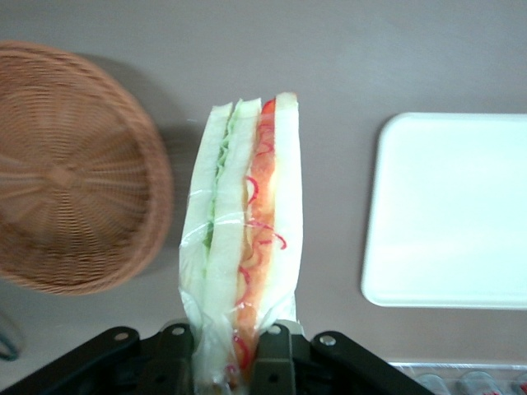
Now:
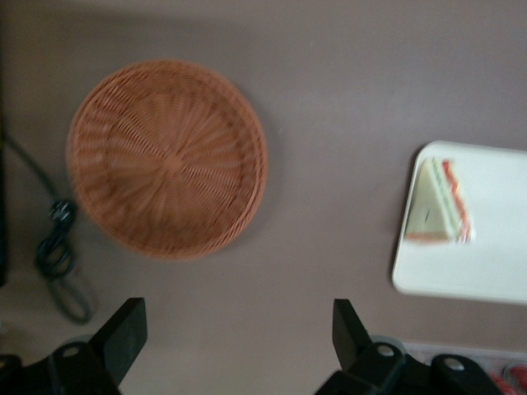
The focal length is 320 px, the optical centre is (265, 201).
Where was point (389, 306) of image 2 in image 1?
[363, 321]
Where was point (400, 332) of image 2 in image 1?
[379, 348]
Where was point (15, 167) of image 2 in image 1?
out of view
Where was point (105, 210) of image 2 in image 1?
out of view
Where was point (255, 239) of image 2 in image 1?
hidden
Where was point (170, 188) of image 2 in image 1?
[65, 207]
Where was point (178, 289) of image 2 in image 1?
[106, 317]
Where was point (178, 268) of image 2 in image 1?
[101, 295]
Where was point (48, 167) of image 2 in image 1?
out of view
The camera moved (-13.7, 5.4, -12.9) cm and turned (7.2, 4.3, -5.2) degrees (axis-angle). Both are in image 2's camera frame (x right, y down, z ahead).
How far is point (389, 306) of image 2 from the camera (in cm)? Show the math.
In image 1: (363, 321)
Lens distortion: small
With the camera's turn undone = (363, 321) rotated by (-7.2, -4.3, 5.2) degrees = (329, 374)
Shift in y = 374 - 306 = 68 px
Pixels from centre = 374 - 201 = 173 px
Depth = (focal length * move down - pixels from centre * move ahead) / shift = (320 * 5.4 - 173 * (-12.9)) / 68 = (1728 - (-2231.7)) / 68 = 3959.7 / 68 = 58.2 cm
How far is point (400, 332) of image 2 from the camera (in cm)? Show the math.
In image 1: (379, 348)
Lens distortion: small
With the camera's turn undone = (379, 348) rotated by (-7.2, -4.3, 5.2) degrees = (343, 405)
Shift in y = 405 - 332 = 73 px
Pixels from centre = 405 - 201 = 204 px
Depth = (focal length * move down - pixels from centre * move ahead) / shift = (320 * 5.4 - 204 * (-12.9)) / 73 = (1728 - (-2631.6)) / 73 = 4359.6 / 73 = 59.7 cm
